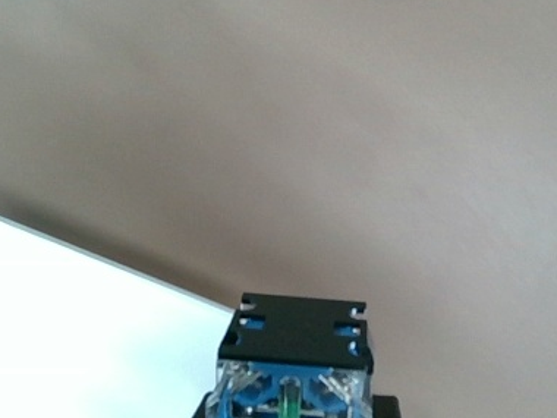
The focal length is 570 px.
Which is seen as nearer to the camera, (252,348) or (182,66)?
(252,348)

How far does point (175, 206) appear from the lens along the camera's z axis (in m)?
0.463

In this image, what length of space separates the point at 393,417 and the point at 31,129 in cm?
43.7

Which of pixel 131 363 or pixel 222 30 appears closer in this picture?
pixel 131 363

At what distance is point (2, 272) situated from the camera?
35.9cm

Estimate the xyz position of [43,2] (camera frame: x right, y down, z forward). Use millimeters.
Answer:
(-192, -170, 491)

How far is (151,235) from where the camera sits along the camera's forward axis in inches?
18.39

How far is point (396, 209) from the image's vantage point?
1.383 ft

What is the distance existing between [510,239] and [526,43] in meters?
0.145

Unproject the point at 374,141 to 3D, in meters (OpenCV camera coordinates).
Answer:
(0.073, -0.051, 0.426)

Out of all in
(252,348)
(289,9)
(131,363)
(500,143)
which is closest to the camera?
(252,348)

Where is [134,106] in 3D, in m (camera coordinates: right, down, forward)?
(-0.114, -0.082, 0.471)

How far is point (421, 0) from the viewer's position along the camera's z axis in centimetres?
41.9

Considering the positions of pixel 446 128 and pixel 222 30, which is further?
pixel 222 30

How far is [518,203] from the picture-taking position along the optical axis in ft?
1.315

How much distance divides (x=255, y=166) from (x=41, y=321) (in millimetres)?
185

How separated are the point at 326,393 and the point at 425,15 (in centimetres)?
35.8

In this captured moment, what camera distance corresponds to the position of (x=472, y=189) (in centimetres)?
40.9

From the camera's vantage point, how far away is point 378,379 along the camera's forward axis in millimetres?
423

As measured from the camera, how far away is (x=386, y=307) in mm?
423

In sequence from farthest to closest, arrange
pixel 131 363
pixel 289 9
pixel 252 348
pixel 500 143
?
pixel 289 9
pixel 500 143
pixel 131 363
pixel 252 348

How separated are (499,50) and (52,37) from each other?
35.8 cm
